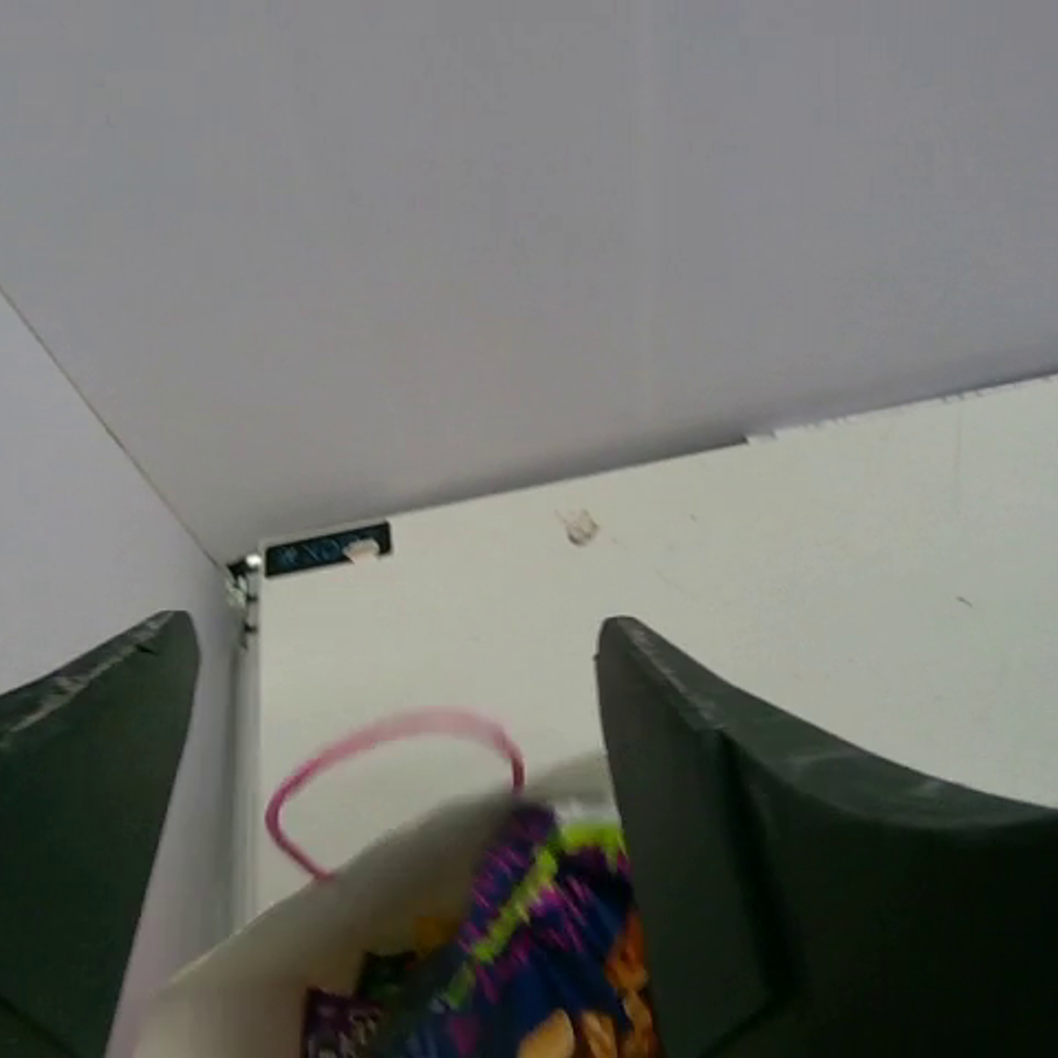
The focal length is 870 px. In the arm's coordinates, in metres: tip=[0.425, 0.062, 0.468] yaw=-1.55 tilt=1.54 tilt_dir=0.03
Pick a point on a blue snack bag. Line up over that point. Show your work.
Blue snack bag: pixel (563, 948)
Going straight down, the gripper lands at: (526, 917)
Error right in the picture ≈ 0.012 m
Error up in the picture ≈ -0.011 m
Picture right, in the arm's axes = (cos(yaw), sin(yaw)) = (cos(-1.55), sin(-1.55)) = (0.021, -1.000)
Picture up, in the arm's axes = (-sin(yaw), cos(yaw)) = (1.000, 0.021)
Move = error right × picture right + error up × picture up = 0.012 × (0.021, -1.000) + (-0.011) × (1.000, 0.021) = (-0.011, -0.012) m
Target = tip + move = (0.425, 0.062) + (-0.011, -0.012) = (0.414, 0.050) m
Length of the move = √((-0.011)² + (-0.012)²) = 0.016 m
Lined up before moving (within 0.02 m)? 0.016 < 0.02, so yes
